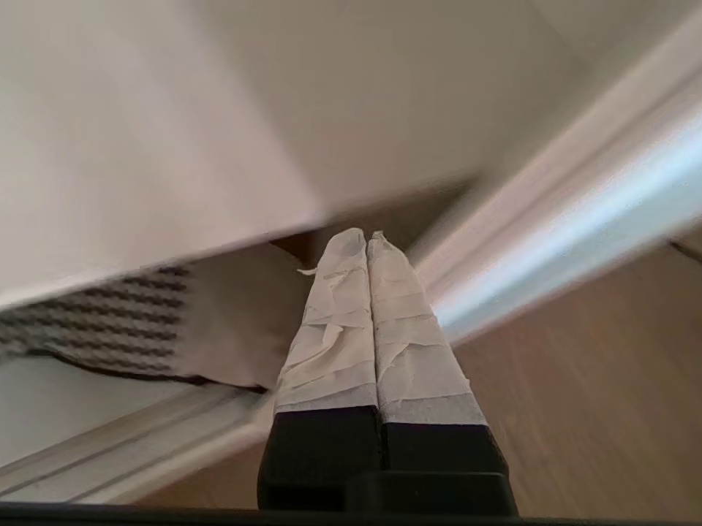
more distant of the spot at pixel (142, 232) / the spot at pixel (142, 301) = spot at pixel (142, 301)
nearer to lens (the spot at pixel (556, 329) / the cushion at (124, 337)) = cushion at (124, 337)
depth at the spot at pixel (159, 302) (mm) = 618
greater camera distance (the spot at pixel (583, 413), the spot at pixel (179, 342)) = spot at pixel (583, 413)
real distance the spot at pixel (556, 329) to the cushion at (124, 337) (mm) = 974
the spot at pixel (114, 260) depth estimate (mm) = 254
